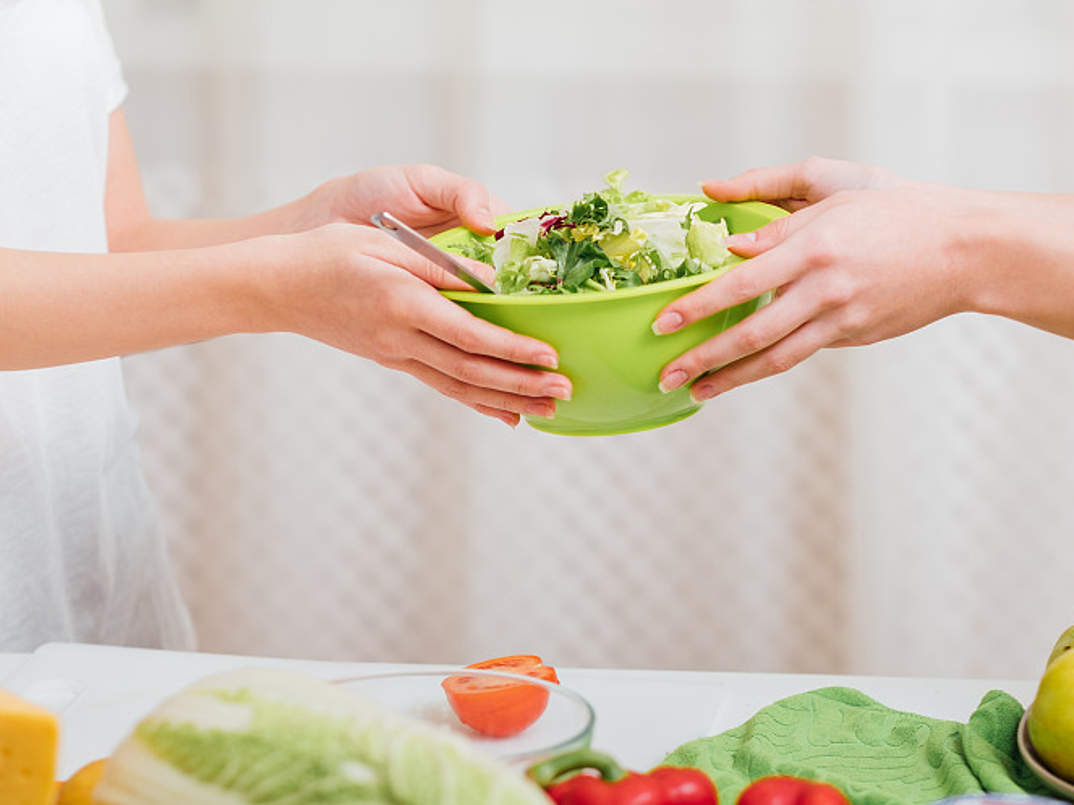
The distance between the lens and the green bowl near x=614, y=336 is 45.1 inches.
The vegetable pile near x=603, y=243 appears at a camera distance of 48.3 inches.
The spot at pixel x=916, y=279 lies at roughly 48.5 inches from the camera.
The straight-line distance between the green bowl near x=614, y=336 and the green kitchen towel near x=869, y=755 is 11.1 inches.
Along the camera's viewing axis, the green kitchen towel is 45.3 inches out.
